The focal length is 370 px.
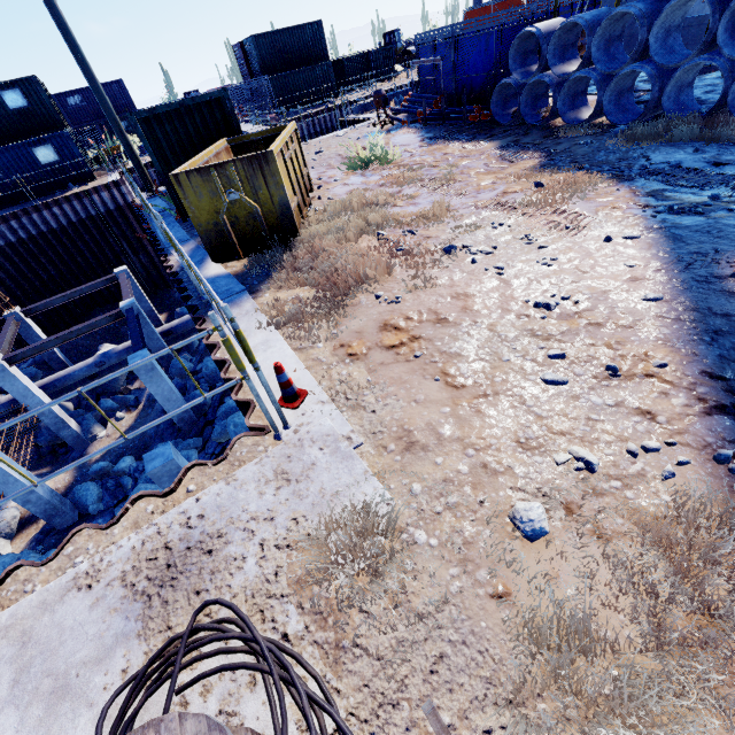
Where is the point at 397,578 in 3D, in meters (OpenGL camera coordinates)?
(0.20, -1.36, -2.36)

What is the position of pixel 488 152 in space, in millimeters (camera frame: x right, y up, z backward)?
(3261, 5795, -9891)

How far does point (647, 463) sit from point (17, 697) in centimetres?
443

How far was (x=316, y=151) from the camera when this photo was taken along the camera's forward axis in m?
13.8

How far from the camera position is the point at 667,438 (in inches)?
109

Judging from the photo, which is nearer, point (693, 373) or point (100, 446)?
point (693, 373)

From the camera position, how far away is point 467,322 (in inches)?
170

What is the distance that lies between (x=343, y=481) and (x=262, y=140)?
30.5 ft

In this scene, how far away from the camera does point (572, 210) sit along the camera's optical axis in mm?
6094

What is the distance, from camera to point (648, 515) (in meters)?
2.37

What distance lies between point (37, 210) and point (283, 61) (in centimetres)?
2189

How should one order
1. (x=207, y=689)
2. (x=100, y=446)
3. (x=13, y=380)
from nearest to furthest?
1. (x=207, y=689)
2. (x=13, y=380)
3. (x=100, y=446)

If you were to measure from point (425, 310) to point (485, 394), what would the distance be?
5.24 feet

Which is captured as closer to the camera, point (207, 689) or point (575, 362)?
point (207, 689)

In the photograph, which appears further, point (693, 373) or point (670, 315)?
point (670, 315)

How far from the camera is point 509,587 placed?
215 centimetres

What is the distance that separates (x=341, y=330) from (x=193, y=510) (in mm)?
2581

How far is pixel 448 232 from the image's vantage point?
21.1 ft

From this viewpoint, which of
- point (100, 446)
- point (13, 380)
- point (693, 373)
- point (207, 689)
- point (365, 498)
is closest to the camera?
point (207, 689)

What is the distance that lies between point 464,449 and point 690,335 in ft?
8.31

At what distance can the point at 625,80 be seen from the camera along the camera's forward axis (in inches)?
358

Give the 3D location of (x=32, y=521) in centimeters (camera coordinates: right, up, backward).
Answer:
(-1255, -579, -1378)

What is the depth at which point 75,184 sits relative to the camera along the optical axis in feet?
70.3
